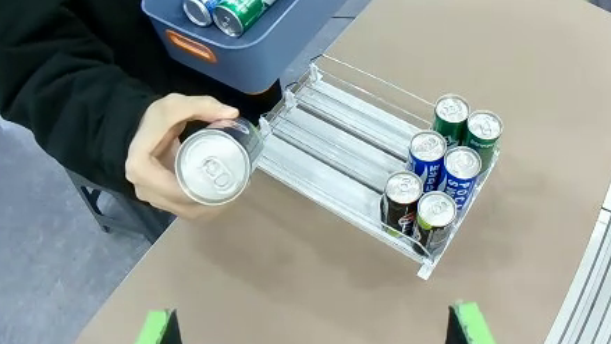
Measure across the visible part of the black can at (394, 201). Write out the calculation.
Actual size ≈ 4.9 cm
Edges: (381, 198), (416, 208)
Size in pixels = sqrt((416 - 381)^2 + (208 - 198)^2) = 36 px
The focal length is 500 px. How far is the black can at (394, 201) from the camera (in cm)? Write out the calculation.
Distance from the camera = focal length * actual size / size in pixels = 500 * 4.9 / 36 = 68.1 cm
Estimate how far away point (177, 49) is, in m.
0.634
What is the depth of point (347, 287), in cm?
72.5
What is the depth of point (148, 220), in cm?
163.2
